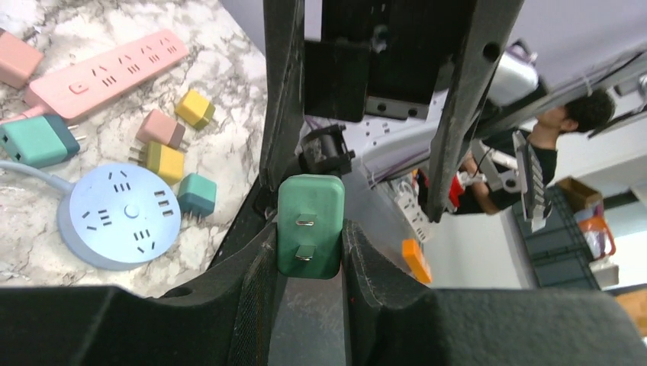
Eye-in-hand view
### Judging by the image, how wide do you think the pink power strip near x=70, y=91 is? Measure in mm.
53 millimetres

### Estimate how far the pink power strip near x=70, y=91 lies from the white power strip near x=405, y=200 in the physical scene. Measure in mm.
853 millimetres

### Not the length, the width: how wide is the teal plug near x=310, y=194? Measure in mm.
26 millimetres

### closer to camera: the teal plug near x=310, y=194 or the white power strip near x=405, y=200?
the teal plug

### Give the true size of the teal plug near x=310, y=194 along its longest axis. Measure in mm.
42 millimetres

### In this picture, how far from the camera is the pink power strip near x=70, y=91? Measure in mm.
334 millimetres

